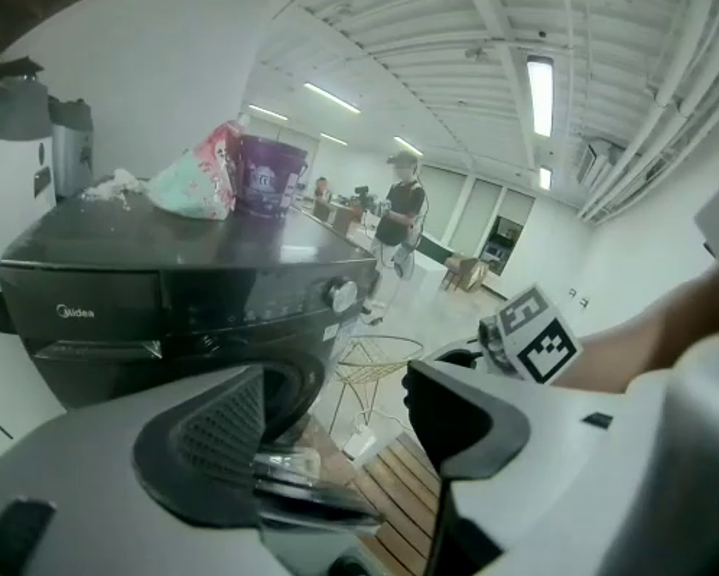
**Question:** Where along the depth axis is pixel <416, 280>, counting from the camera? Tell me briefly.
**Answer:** Roughly 2800 mm from the viewpoint.

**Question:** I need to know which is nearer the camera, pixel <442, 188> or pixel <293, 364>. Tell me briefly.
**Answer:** Pixel <293, 364> sits closer.

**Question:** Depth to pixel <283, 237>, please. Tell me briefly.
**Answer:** Somewhere near 373 mm.

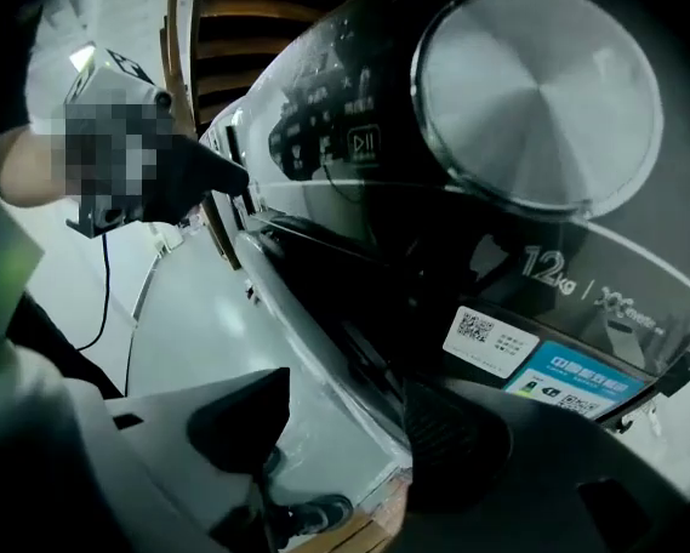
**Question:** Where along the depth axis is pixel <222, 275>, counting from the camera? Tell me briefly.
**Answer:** Roughly 1713 mm from the viewpoint.

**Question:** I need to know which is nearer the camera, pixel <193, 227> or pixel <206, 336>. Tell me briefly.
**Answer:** Pixel <206, 336> sits closer.

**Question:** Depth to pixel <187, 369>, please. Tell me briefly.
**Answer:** Somewhere near 1029 mm.

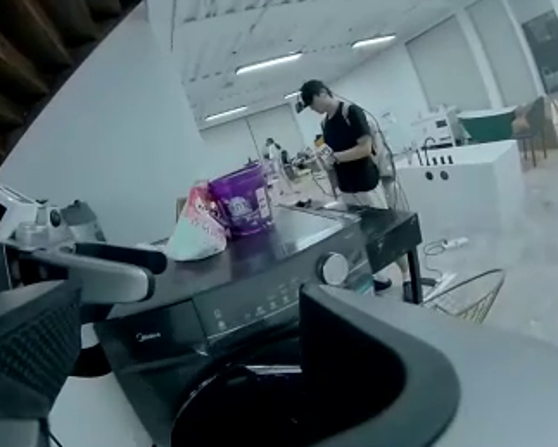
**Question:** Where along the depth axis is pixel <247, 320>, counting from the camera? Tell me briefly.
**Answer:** Roughly 501 mm from the viewpoint.

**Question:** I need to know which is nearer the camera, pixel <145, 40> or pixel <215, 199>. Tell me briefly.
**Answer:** Pixel <215, 199> sits closer.

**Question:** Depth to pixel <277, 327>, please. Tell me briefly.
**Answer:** Somewhere near 526 mm.

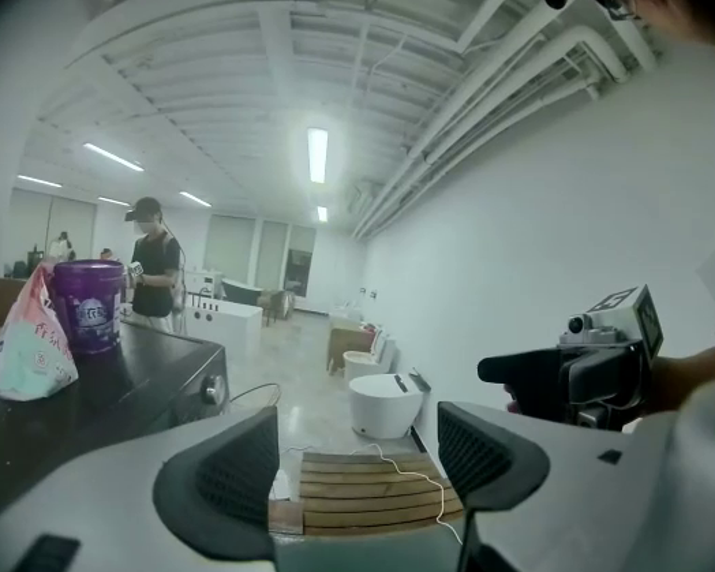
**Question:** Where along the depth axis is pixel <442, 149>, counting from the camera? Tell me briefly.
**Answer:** Roughly 1442 mm from the viewpoint.

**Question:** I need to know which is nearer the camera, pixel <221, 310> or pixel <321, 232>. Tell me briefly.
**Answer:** Pixel <221, 310> sits closer.

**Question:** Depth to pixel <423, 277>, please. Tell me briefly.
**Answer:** Somewhere near 2151 mm.

